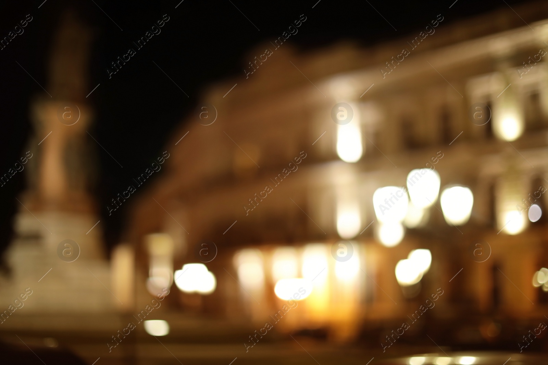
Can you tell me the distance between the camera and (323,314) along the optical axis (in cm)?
2500

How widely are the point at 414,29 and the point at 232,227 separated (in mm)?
13529

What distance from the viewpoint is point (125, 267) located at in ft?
82.7

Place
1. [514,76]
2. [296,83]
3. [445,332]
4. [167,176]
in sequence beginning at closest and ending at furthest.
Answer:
[445,332] → [514,76] → [296,83] → [167,176]

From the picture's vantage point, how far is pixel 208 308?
30.0m

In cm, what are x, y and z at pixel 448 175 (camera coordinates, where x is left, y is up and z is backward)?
(-722, 30, -2330)

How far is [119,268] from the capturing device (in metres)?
23.5

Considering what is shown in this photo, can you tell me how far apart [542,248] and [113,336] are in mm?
14892

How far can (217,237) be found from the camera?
2897 centimetres

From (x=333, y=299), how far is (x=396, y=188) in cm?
564

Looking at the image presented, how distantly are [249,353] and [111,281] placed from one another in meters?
6.94

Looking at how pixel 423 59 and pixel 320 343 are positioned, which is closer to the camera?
pixel 320 343

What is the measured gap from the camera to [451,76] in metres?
23.8

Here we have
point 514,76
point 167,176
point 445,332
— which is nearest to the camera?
point 445,332

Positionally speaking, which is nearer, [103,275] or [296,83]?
[103,275]

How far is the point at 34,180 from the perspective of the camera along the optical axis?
19.2 m

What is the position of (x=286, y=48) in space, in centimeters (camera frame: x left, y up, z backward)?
(-67, 720, -3025)

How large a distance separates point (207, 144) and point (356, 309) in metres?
16.9

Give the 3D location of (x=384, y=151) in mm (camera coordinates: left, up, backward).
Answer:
(-5066, 1418, -25953)

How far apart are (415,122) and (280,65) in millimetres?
8380

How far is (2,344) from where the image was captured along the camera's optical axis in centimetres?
1131

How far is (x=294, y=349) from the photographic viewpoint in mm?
15711
